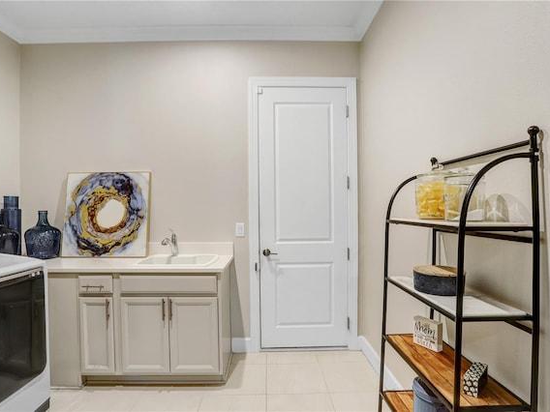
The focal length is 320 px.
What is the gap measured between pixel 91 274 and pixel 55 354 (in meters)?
0.63

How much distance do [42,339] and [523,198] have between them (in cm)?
260

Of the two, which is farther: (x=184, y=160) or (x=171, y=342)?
(x=184, y=160)

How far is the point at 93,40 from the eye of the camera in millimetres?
2769

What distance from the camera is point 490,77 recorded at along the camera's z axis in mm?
1203

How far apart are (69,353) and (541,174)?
2.88 metres

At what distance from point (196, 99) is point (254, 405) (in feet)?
7.92

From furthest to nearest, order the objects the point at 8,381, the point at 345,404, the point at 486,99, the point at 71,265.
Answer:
the point at 71,265, the point at 345,404, the point at 8,381, the point at 486,99

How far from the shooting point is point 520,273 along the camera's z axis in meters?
1.06

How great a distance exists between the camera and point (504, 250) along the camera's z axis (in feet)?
3.69

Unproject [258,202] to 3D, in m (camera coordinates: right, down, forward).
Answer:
(-0.15, -0.03, 2.75)

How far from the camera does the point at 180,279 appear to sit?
2.22 m

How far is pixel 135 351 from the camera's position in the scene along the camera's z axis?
225 centimetres

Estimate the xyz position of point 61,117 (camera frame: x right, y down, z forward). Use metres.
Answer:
(-1.87, -0.78, 2.81)

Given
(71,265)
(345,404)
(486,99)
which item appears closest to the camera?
(486,99)

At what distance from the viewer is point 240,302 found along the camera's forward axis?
2.78m

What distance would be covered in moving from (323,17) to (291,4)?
12.8 inches

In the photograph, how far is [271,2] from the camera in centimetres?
239

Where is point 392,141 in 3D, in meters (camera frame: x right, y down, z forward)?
(0.79, -0.43, 2.11)

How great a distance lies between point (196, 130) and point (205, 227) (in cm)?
86

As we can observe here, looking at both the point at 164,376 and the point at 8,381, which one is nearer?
the point at 8,381

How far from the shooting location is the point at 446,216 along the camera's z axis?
1.15 m
